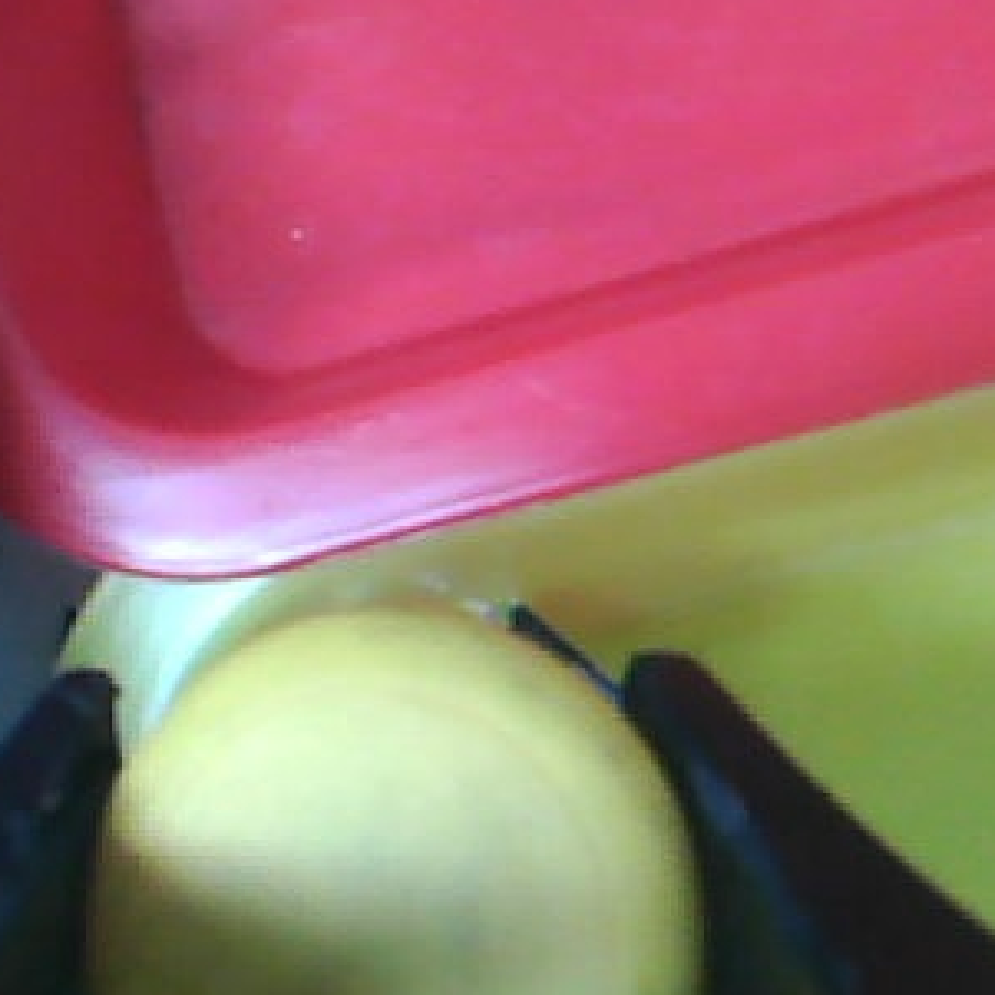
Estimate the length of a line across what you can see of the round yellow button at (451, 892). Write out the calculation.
Real size ≈ 3.3 cm
Edge pixels: (94, 892), (699, 892)
Apparent size = 699 - 94 = 605 px
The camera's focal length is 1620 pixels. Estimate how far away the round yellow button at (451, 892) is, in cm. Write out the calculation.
Distance from the camera = focal length * real size / apparent size = 1620 * 3.3 / 605 = 8.8 cm
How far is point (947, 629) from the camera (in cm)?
16.7
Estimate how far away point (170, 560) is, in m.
0.154
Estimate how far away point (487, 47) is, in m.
0.188
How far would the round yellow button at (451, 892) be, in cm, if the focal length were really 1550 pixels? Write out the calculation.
Distance from the camera = focal length * real size / apparent size = 1550 * 3.3 / 605 = 8.5 cm
